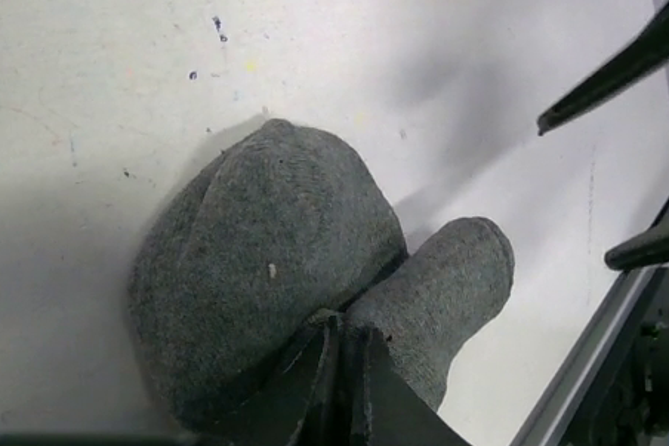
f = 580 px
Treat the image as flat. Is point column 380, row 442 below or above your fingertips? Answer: In the image, point column 380, row 442 is below the fingertips.
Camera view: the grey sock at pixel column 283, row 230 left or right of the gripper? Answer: Hmm, left.
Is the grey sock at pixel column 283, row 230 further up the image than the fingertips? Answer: Yes.
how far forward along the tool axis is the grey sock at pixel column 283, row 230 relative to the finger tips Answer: 9 millimeters more.
